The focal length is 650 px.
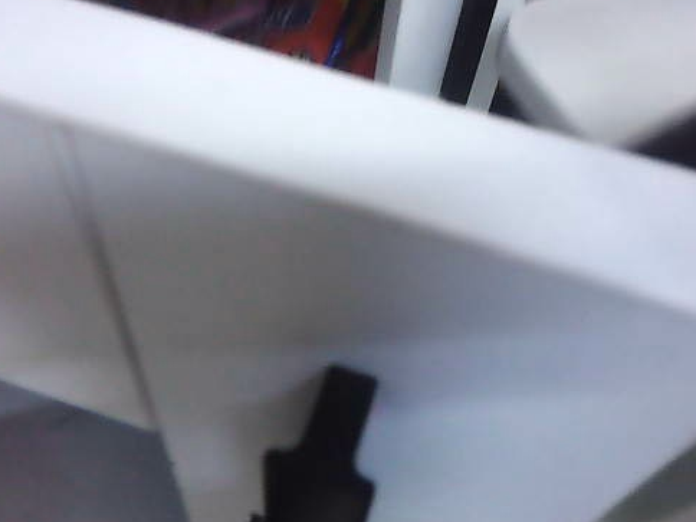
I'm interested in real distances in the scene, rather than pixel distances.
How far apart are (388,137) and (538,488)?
63 mm

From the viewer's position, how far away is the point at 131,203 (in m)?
0.073

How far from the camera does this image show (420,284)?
0.074 meters

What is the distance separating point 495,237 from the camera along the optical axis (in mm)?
69

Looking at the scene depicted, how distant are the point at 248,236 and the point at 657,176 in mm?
49

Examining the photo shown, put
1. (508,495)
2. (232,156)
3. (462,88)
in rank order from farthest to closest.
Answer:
(462,88), (508,495), (232,156)

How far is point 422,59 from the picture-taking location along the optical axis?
315 millimetres

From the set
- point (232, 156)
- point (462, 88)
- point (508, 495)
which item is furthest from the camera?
point (462, 88)

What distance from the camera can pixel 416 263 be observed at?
0.072 m

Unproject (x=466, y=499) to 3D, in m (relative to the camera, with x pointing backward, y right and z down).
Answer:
(-0.105, 0.019, 0.039)

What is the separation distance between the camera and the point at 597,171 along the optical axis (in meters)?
0.076

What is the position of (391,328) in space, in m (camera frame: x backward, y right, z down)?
(-0.079, 0.005, 0.008)

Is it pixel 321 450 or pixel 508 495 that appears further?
pixel 508 495

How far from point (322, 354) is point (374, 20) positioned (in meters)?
0.568

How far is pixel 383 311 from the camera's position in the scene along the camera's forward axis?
3.06 inches

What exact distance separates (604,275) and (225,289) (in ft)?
0.144

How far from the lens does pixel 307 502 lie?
0.080m

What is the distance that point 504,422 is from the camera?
9.0cm

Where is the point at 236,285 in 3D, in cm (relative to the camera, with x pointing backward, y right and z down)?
(-7.9, -1.3, 0.3)

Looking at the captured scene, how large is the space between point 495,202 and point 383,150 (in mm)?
13

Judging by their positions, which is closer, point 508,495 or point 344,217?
point 344,217

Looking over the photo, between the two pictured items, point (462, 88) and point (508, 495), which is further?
point (462, 88)
